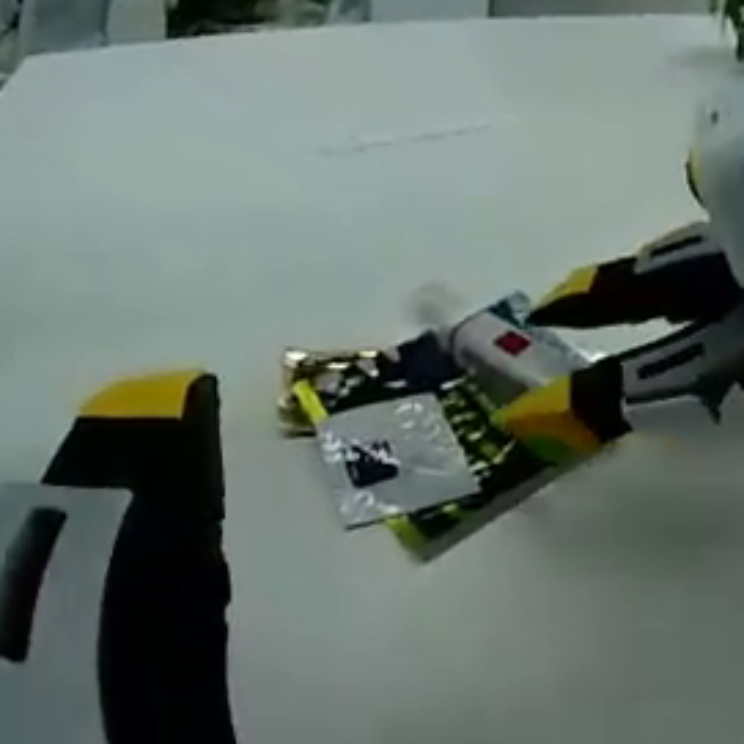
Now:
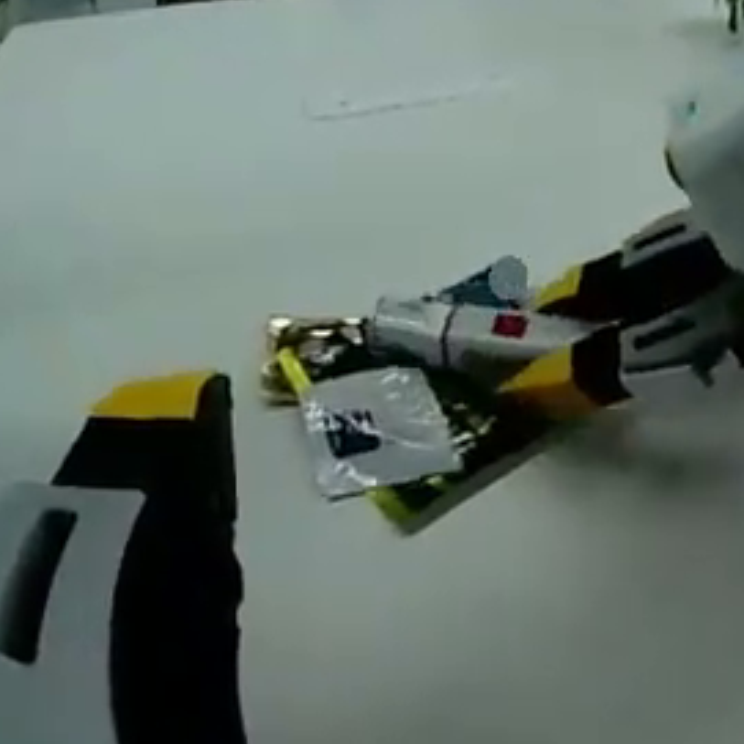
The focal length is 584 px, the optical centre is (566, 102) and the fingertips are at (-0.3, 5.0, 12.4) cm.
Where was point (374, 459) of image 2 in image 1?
[392, 488]
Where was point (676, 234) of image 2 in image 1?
[692, 246]
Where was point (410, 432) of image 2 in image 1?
[426, 460]
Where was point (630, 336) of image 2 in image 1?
[633, 366]
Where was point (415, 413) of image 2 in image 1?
[431, 440]
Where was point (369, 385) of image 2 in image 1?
[385, 415]
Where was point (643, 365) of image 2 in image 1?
[649, 394]
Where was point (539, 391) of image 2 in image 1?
[539, 421]
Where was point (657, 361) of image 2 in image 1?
[664, 389]
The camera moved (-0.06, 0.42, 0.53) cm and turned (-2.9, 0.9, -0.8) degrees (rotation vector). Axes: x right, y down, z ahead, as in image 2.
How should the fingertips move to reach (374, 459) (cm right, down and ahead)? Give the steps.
Match in image 1: (392, 488)
Lens distortion: too large to triangulate
Estimated depth: about 20.9 cm
Right of the camera: about -8.3 cm
Down from the camera: about 15.5 cm
Offset = (right, down, depth) - fingertips = (-8.3, 15.5, 20.9) - (-0.3, 5.0, 12.4) = (-8.0, 10.5, 8.5) cm
Between the fingers? no
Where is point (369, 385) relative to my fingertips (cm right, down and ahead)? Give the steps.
Match in image 1: (385, 415)
Lens distortion: too large to triangulate
Estimated depth: about 24.5 cm
Right of the camera: about -9.5 cm
Down from the camera: about 13.6 cm
Offset = (right, down, depth) - fingertips = (-9.5, 13.6, 24.5) - (-0.3, 5.0, 12.4) = (-9.2, 8.6, 12.1) cm
Between the fingers? no
